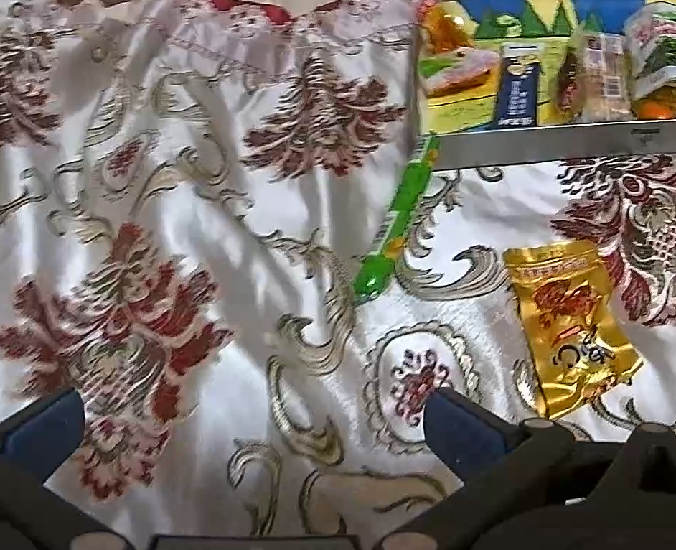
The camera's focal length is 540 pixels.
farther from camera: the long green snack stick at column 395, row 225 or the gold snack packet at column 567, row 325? The long green snack stick.
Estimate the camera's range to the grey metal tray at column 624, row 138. 13.8 in.
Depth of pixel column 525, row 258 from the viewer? 12.2 in.
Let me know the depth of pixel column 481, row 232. 13.5 in.
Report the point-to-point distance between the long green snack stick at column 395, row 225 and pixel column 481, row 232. 2.3 in.
